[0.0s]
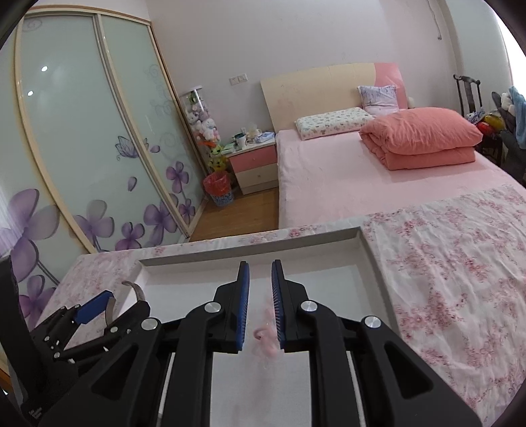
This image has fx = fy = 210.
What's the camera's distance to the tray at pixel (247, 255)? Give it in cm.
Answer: approximately 25 centimeters
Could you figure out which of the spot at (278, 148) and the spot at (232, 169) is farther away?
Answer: the spot at (232, 169)
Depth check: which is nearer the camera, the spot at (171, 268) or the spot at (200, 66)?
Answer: the spot at (171, 268)
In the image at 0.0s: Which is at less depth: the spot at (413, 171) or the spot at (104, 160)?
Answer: the spot at (413, 171)
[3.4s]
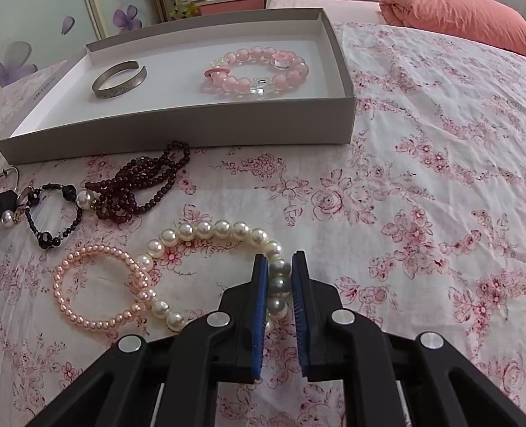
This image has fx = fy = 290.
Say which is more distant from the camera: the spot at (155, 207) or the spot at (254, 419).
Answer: the spot at (155, 207)
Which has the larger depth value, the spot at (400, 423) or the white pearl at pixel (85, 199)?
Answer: the white pearl at pixel (85, 199)
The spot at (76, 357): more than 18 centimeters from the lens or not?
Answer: no
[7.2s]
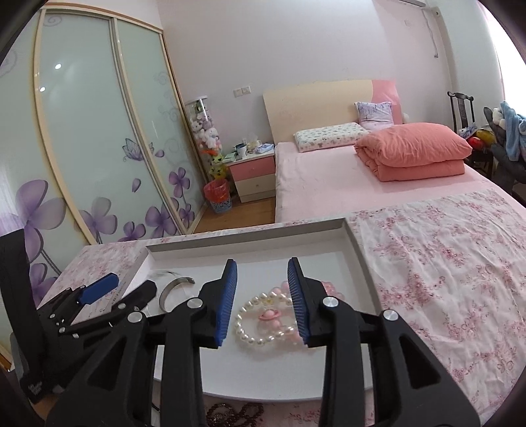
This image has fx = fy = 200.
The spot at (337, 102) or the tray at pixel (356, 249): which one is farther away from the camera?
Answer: the spot at (337, 102)
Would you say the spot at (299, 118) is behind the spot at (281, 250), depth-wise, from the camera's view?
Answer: yes
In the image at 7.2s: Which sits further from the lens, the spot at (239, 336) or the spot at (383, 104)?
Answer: the spot at (383, 104)
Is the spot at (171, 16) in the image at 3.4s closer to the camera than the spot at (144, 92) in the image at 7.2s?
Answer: no
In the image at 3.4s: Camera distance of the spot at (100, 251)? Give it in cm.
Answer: approximately 14 centimeters
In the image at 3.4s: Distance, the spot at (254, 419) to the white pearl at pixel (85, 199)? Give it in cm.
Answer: approximately 15 centimeters
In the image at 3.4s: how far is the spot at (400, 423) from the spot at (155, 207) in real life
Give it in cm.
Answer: approximately 15 centimeters
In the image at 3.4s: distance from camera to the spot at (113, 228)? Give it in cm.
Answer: approximately 15 centimeters
